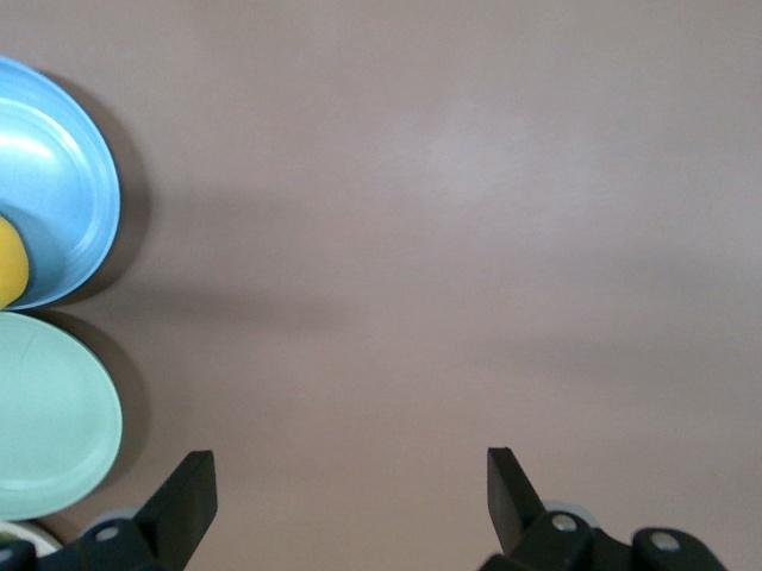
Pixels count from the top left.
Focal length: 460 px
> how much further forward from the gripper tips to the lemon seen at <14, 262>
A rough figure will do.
205 mm from the fingertips.
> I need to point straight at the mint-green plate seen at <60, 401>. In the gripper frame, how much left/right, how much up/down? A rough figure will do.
Shift 283 mm to the left and 74 mm down.
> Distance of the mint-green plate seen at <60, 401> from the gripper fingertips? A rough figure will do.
My estimate: 385 mm.
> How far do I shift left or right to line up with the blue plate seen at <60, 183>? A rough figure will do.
Something like 255 mm to the left.
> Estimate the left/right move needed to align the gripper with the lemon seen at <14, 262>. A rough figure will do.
277 mm to the left, roughly.
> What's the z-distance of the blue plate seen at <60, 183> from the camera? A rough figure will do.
It's about 378 mm away.
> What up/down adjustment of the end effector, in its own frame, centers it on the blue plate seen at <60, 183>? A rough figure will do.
Estimate: 120 mm up.
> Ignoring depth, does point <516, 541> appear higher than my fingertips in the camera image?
No.
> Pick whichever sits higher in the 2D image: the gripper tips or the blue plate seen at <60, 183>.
The blue plate seen at <60, 183> is higher in the 2D image.
